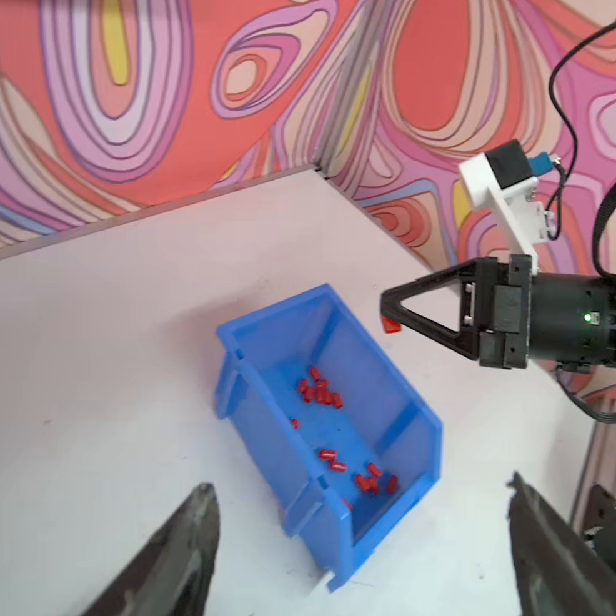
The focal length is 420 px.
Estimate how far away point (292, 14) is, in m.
0.670
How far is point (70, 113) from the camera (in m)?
0.507
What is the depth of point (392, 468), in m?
0.498
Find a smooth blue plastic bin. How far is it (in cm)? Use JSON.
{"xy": [304, 332], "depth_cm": 53.8}
